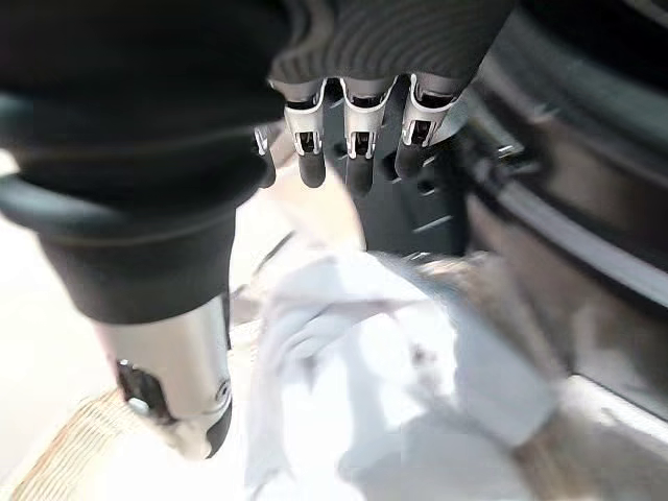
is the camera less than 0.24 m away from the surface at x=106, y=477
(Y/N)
N.
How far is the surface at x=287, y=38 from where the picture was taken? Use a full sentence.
The surface at x=287, y=38 is at a depth of 0.054 m.
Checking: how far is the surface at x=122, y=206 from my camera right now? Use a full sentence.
The z-distance from the camera to the surface at x=122, y=206 is 0.055 m.
